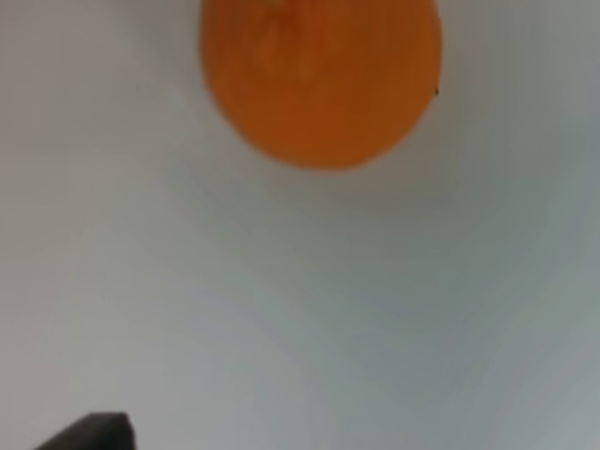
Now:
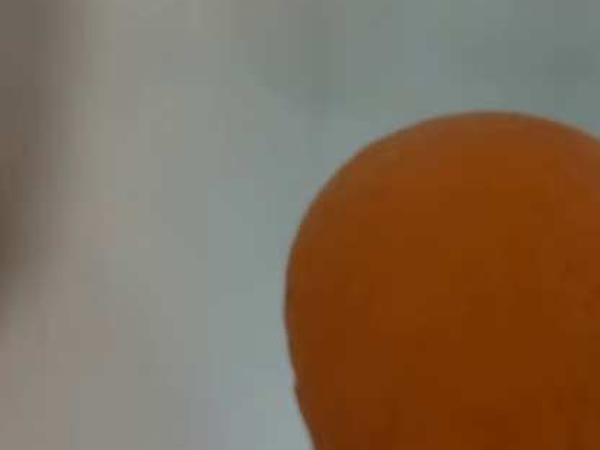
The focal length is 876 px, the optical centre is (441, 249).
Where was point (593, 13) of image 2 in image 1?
out of view
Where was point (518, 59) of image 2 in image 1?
out of view
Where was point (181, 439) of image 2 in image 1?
[44, 117]
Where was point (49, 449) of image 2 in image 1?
out of view
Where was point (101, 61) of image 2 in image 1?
out of view
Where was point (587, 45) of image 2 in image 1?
out of view
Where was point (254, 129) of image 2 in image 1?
out of view
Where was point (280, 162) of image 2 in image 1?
out of view
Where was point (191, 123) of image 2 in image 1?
out of view
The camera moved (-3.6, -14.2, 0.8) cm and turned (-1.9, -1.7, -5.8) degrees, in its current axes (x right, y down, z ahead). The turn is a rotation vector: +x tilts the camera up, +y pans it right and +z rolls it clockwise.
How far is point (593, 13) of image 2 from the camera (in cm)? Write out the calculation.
In image 1: out of view, so can't triangulate
Depth by eye ≈ 30.0 cm
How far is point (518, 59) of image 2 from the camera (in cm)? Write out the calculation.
In image 1: out of view, so can't triangulate
Depth by eye ≈ 30.2 cm
